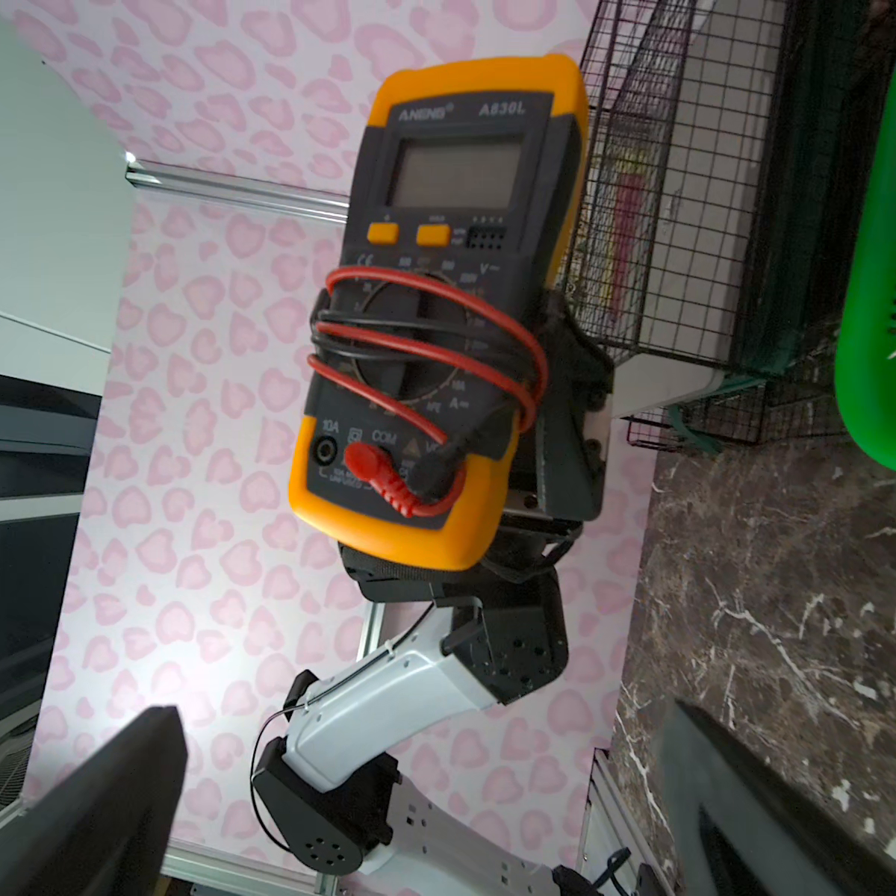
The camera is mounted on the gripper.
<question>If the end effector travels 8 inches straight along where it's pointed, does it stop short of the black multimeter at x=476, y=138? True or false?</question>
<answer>false</answer>
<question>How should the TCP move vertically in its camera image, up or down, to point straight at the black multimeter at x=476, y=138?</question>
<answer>up</answer>
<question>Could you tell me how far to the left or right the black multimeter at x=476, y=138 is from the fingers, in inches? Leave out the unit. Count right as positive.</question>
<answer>0.6</answer>
